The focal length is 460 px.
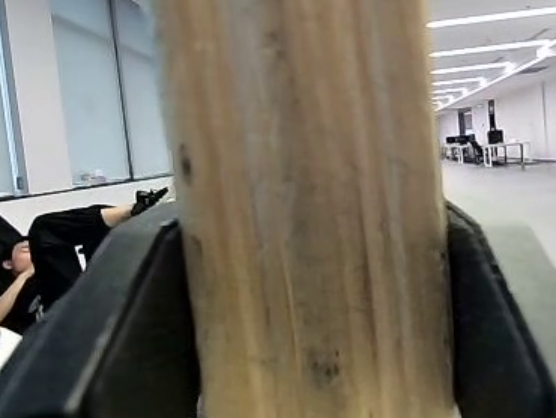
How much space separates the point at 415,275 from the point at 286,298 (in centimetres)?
2.1

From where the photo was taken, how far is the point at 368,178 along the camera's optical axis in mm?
71

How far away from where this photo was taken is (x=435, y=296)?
0.074m

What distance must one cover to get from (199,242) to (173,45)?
0.031 m

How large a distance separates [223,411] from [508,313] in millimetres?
49

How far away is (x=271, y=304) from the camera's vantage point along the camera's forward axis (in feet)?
0.246

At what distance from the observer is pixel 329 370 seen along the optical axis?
76 millimetres

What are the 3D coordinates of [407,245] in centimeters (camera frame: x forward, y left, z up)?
(7.3, -2.1, -0.6)

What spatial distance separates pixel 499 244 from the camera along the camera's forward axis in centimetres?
6.7

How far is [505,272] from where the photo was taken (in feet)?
0.201

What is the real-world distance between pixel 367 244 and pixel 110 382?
40 mm

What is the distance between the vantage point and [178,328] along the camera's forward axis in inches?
2.95

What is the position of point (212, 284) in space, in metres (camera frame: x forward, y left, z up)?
(0.076, 0.010, -0.012)

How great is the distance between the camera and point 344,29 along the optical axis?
2.68 inches

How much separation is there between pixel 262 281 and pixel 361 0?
4.7 centimetres

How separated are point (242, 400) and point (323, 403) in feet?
0.044

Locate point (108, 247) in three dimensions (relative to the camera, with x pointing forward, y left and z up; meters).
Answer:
(0.073, 0.026, -0.006)

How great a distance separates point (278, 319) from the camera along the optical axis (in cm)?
7.5
